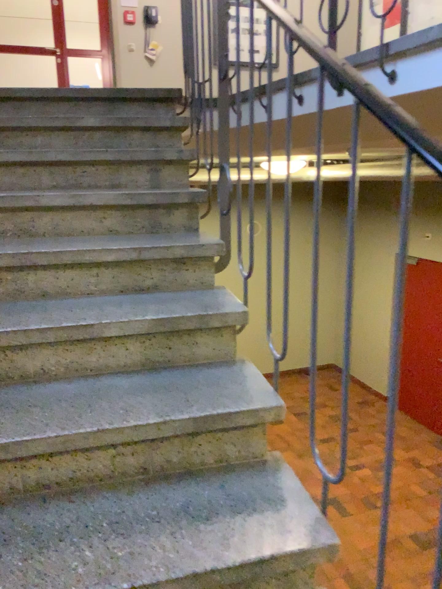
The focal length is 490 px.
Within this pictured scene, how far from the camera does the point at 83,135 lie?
2.27 metres

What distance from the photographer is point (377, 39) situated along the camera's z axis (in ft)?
5.70

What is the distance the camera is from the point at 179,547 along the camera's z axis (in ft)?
3.23

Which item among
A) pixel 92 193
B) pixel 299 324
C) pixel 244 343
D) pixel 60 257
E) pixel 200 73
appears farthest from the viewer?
pixel 200 73

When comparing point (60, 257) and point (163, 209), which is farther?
point (163, 209)

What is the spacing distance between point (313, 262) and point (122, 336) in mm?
625

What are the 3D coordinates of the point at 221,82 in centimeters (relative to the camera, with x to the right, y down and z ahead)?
(0, -69, 165)

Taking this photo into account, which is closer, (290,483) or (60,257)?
(290,483)

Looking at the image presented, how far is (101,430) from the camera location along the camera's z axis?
1136 millimetres

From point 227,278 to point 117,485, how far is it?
2.75 feet

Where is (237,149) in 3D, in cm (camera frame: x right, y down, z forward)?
(9, -70, 246)

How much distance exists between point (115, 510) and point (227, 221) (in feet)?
3.41

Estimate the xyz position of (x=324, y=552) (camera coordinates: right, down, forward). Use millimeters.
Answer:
(214, 541, 1001)

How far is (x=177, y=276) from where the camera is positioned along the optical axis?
5.64 ft

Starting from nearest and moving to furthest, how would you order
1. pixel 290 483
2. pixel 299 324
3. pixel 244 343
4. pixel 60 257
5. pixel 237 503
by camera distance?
1. pixel 237 503
2. pixel 290 483
3. pixel 299 324
4. pixel 244 343
5. pixel 60 257

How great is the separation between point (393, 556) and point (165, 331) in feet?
12.4

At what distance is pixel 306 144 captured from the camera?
2.53 metres

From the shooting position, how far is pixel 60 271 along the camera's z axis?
1625 mm

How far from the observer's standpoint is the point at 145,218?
6.39 feet

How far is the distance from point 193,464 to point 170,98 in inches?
80.8

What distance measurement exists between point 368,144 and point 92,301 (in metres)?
1.64

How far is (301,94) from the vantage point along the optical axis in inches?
83.7

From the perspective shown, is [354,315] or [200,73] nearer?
[354,315]
